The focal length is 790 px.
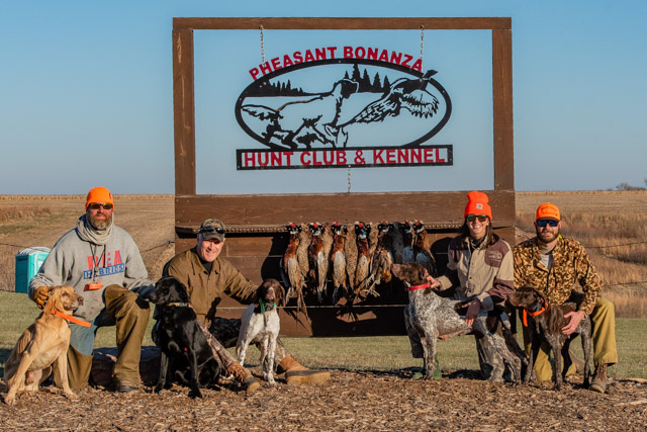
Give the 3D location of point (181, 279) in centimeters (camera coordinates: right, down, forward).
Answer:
(-142, 64, 784)

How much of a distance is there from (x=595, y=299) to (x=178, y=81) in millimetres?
5190

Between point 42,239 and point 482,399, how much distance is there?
3508 cm

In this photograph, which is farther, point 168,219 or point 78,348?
point 168,219

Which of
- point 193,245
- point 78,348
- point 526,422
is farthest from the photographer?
point 193,245

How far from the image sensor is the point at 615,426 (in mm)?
6215

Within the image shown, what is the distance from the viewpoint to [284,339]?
1662 cm

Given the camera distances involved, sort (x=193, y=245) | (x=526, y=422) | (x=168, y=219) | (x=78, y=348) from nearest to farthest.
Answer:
(x=526, y=422) → (x=78, y=348) → (x=193, y=245) → (x=168, y=219)

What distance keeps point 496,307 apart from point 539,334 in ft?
1.54

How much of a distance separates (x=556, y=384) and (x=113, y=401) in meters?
4.04

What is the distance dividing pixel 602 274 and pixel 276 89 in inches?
771

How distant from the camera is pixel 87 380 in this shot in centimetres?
756

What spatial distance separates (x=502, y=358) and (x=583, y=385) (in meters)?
0.79

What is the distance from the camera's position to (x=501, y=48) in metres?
9.42

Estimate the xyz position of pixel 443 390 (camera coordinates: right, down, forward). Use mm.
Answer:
(1110, 1611, 7277)

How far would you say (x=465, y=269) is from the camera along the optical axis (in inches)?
310

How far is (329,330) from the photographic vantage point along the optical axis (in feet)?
31.0

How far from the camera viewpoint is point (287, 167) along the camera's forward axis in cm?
934

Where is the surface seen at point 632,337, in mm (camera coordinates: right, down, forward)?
(6021, 2365, 15312)

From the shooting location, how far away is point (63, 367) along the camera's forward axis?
6965 mm

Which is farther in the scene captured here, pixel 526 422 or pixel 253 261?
pixel 253 261

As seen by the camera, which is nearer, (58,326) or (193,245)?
(58,326)

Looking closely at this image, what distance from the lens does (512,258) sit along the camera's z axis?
7.75 m
